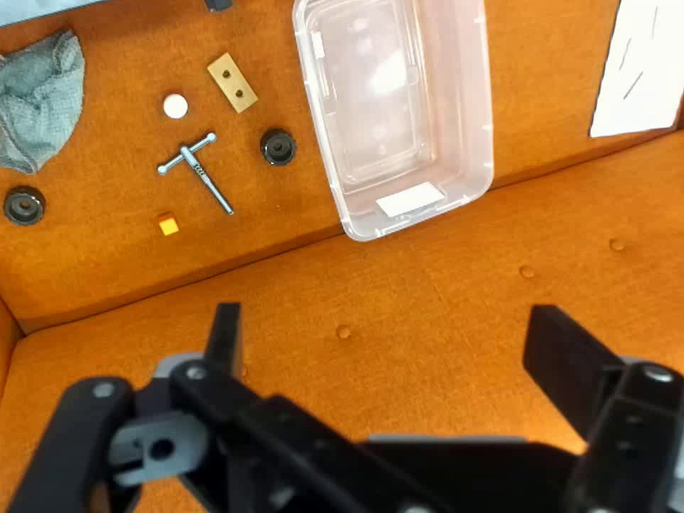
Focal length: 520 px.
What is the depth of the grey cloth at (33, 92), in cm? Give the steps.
Actual span: about 19.9 cm
Edge pixels: (19, 171), (44, 39)
Span in the image = sqrt((44 - 19)^2 + (171 - 39)^2) = 134 px
Distance = focal length * actual span / span in the image = 520 * 19.9 / 134 = 77.2 cm
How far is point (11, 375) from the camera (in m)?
0.882
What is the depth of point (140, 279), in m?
0.953
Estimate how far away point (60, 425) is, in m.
0.097
